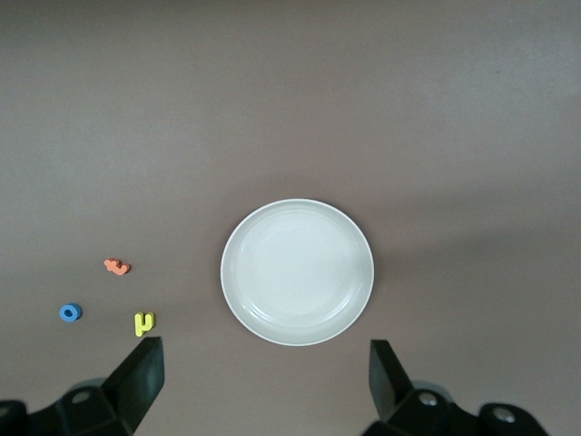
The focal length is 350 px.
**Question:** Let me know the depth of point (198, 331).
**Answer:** About 49.4 cm from the camera.

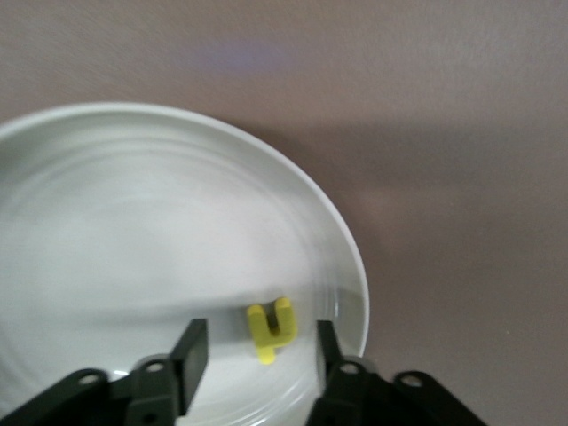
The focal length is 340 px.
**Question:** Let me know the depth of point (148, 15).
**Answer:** About 13.7 cm from the camera.

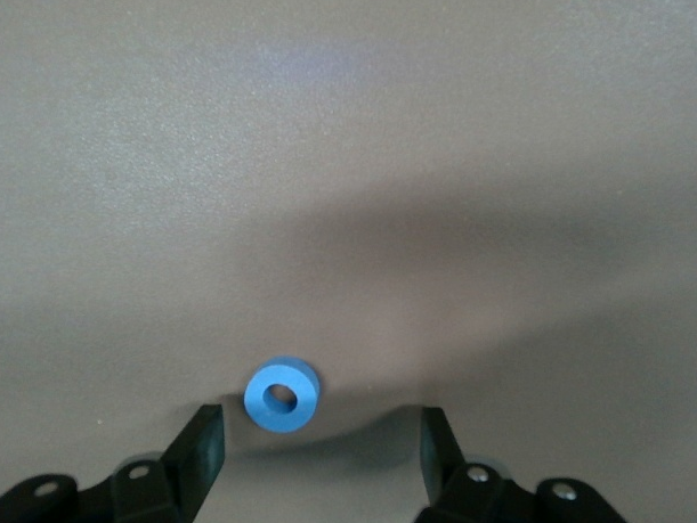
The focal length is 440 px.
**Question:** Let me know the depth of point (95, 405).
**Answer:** About 16.2 cm from the camera.

